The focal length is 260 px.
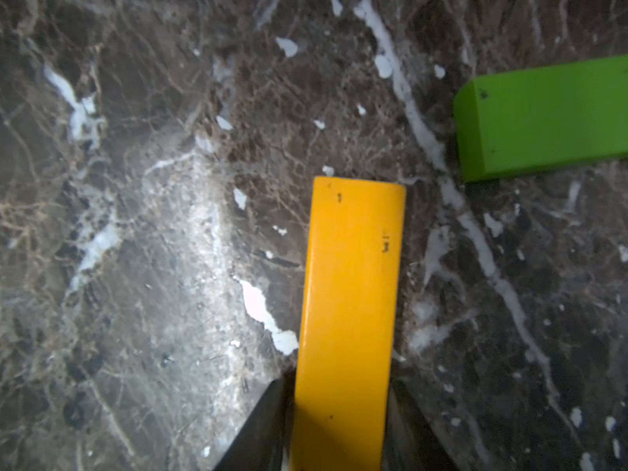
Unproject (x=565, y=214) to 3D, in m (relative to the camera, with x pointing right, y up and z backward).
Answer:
(0.094, 0.007, -0.093)

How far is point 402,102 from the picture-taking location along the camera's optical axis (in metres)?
0.097

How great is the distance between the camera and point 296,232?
98 millimetres

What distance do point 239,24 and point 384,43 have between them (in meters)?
0.053

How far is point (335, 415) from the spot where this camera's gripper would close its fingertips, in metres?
0.014

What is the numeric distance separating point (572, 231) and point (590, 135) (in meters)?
0.033

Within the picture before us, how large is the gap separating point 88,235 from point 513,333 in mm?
160

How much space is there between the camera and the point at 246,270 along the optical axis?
99 mm

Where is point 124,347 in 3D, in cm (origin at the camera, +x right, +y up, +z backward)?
(-6.9, -3.8, -10.1)

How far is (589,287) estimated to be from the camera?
0.300ft

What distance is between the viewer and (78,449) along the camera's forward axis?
0.101 meters

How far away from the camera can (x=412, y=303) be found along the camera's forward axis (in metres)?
0.095

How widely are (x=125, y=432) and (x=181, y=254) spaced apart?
64mm

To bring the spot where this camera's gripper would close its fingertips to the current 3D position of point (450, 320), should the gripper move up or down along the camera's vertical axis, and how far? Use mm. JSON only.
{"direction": "up", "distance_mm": 23}

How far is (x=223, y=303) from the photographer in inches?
3.89

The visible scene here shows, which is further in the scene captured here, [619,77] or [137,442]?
[137,442]

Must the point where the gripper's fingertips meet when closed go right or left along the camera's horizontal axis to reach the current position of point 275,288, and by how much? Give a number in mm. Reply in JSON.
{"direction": "left", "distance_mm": 21}

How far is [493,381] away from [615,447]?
0.174 feet

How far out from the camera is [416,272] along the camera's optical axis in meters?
0.095

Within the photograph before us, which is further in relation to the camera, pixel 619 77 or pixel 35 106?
pixel 35 106

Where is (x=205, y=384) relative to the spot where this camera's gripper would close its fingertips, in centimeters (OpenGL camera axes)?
(-4.6, 0.2, -0.5)

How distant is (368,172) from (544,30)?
83 millimetres

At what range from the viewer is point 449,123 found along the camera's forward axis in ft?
0.314

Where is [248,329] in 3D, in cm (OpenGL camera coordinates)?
(-2.4, -3.2, -9.8)
